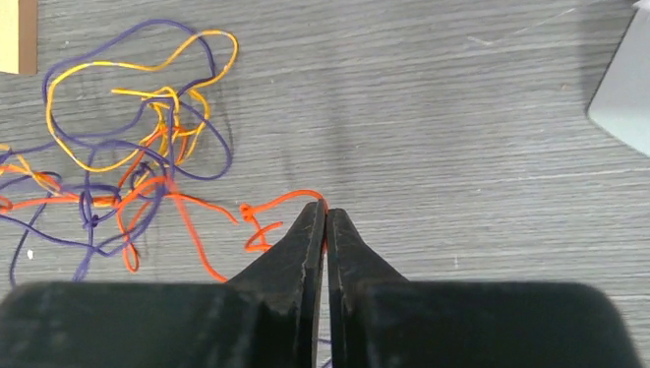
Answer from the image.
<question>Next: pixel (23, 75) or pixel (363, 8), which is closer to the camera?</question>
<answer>Pixel (363, 8)</answer>
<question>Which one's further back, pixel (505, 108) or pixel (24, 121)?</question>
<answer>Pixel (24, 121)</answer>
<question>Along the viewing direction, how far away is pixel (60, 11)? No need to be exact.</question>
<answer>About 23 centimeters</answer>
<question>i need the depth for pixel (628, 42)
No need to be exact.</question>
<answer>About 19 centimeters</answer>
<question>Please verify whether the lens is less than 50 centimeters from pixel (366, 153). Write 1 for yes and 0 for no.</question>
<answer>1</answer>
